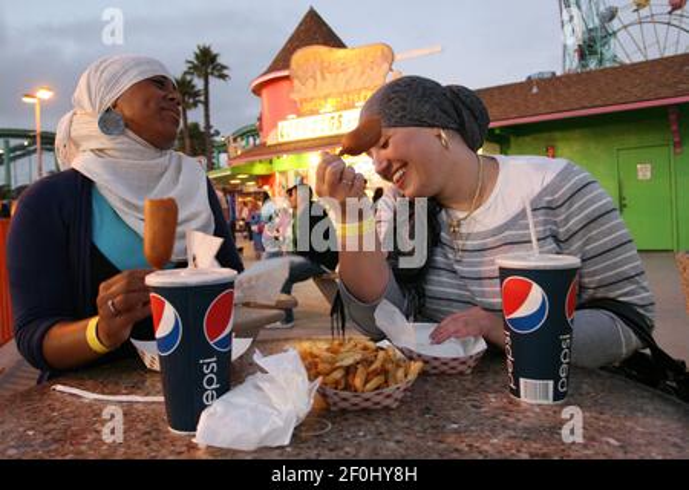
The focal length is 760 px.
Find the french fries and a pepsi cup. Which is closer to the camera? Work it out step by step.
French fries: pixel (357, 365), depth ≈ 98.5 cm
Pepsi cup: pixel (192, 339), depth ≈ 86.7 cm
Compare the depths: 86.7 < 98.5
Closer to the camera: pepsi cup
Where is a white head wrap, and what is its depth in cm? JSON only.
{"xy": [130, 152], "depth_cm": 140.5}
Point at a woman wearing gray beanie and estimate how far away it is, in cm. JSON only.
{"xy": [478, 224], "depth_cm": 128.8}
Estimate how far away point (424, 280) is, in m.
1.357
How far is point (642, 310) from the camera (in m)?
1.178
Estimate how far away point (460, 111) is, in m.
1.296
